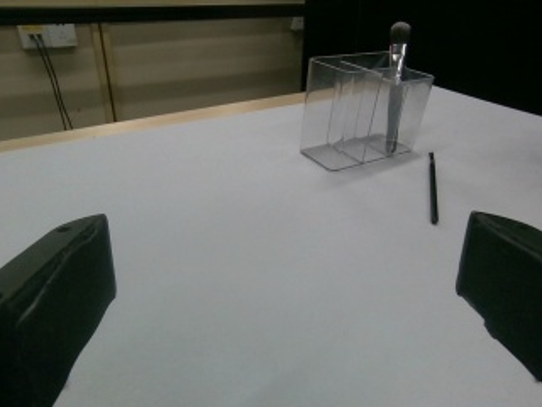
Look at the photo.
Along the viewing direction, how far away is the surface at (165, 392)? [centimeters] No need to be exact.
The depth is 17 cm.
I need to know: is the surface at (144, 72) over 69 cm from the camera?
Yes.
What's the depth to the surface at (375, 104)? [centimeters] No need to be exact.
The camera is 36 cm from the surface at (375, 104).
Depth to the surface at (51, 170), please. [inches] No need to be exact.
Its depth is about 14 in.
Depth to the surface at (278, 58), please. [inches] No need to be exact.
Maybe 70 in.
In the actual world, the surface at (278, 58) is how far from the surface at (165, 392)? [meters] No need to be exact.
Straight line: 1.80 m.
